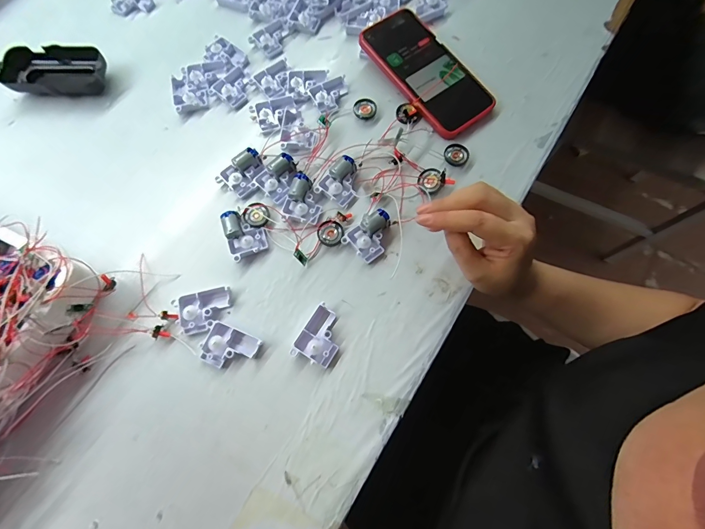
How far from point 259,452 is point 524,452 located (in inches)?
8.26

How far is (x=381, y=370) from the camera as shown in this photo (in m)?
0.309

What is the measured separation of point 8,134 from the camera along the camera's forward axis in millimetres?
398

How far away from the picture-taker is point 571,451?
9.32 inches

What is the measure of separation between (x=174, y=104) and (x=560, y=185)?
1196 mm

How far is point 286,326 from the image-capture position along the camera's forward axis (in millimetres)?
324

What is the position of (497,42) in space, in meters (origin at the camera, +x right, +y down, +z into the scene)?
(0.237, -0.363, 0.571)

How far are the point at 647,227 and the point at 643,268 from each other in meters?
0.258

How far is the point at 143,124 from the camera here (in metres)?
0.397

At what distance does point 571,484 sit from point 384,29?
1.500ft

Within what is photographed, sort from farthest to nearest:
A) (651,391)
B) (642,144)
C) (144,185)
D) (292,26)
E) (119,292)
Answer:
(642,144) > (292,26) > (144,185) > (119,292) > (651,391)

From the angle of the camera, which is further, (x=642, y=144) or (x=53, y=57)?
(x=642, y=144)

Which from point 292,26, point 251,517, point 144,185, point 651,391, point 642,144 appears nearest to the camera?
point 651,391

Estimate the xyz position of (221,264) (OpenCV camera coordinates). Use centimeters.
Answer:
(-12.8, 0.0, 34.1)

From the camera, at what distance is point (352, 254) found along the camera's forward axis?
342mm

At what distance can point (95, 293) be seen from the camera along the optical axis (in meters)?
0.308

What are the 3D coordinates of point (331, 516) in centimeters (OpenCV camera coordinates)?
(-1.6, 19.7, 27.4)

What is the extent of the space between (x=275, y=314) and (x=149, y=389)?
0.406 feet

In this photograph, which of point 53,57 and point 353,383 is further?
point 53,57

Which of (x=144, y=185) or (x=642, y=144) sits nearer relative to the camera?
(x=144, y=185)

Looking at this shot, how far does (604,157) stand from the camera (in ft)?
2.610

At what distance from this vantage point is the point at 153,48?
0.443 m

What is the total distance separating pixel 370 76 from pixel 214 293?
0.998 feet
